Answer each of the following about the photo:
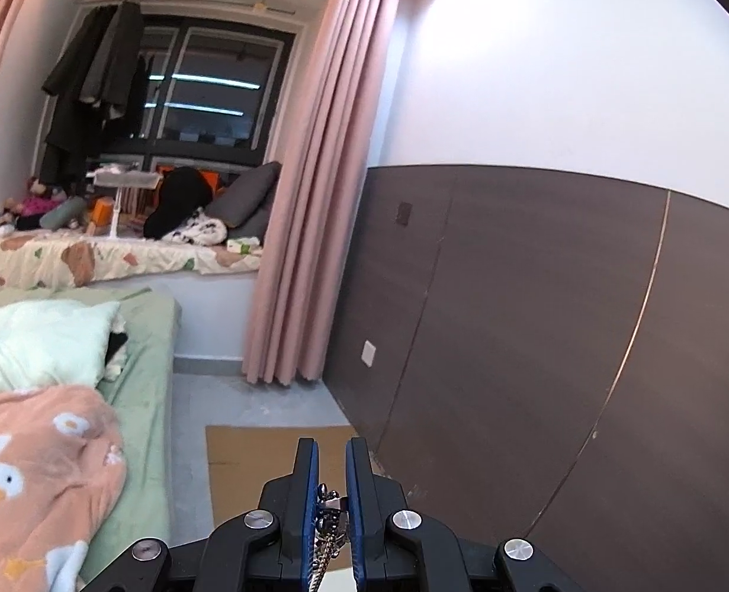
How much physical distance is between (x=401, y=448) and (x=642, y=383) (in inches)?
35.88

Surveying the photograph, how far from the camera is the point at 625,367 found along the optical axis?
0.614 metres

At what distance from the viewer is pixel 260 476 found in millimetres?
1144

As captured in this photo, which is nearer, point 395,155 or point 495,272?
point 495,272

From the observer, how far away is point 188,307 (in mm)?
1605

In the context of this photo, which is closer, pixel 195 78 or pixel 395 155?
pixel 395 155

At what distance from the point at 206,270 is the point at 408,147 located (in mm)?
1078

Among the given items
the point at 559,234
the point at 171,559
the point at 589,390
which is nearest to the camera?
the point at 171,559

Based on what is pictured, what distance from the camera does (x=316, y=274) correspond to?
1.742 meters

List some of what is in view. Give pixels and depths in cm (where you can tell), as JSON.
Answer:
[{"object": "dark panelled wall", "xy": [564, 357], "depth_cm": 76.1}, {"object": "silver chain necklace", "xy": [321, 558]}]

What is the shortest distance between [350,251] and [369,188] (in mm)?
335

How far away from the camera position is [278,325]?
5.461 ft

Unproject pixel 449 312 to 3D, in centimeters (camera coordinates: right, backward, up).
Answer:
(27.5, -115.7, -4.8)

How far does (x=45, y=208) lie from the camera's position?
1.557m

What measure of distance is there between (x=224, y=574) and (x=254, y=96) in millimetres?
2905

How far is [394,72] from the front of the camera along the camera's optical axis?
1667 mm

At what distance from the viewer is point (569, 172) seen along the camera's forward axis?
795 mm

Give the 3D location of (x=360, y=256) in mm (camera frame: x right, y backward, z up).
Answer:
(-15, -1759, 191)
